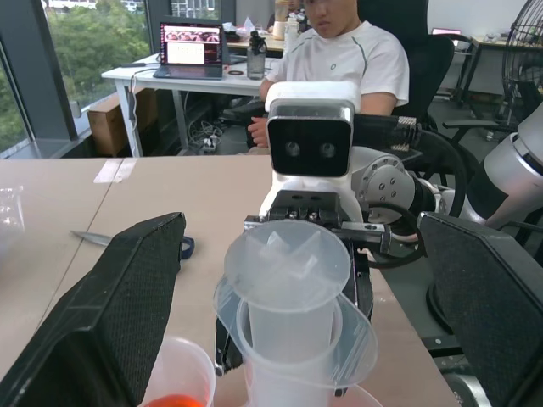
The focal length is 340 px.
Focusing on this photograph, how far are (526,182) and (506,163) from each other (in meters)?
0.023

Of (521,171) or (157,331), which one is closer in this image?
(157,331)

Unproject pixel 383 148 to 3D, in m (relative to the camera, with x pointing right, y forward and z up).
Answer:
(0.059, 0.180, 0.030)

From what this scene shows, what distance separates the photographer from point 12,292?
35.4 centimetres

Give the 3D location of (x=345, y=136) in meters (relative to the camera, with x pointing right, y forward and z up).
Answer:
(0.035, 0.164, 0.033)

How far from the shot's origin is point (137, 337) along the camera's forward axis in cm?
6.8

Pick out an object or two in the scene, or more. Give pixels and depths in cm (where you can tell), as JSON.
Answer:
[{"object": "smaller cup", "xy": [174, 382]}, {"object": "person", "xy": [339, 51], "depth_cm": 103.8}]

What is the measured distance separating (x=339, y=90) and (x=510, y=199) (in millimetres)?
233

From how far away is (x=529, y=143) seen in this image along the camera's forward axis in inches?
10.91

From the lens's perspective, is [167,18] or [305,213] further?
[167,18]

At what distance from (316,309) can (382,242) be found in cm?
7.3

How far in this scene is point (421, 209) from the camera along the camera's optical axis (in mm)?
312

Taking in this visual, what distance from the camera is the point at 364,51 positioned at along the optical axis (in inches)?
39.09

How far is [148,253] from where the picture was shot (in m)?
0.075

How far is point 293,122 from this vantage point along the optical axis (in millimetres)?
162

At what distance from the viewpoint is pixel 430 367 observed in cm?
31.3

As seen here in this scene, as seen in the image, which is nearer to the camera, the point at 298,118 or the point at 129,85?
the point at 298,118
